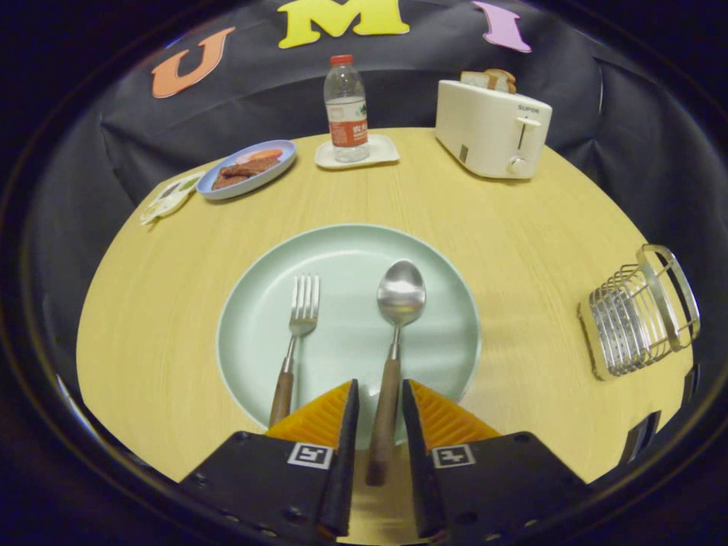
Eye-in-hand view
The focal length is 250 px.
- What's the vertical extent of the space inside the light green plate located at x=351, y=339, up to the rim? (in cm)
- ~2.4 centimetres.
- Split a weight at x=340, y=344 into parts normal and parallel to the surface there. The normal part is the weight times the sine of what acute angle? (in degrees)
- ~90°.
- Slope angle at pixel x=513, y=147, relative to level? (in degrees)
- ~89°.
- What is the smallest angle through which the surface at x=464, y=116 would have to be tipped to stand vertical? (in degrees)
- ~1°.
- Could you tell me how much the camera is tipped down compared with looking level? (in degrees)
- ~55°.
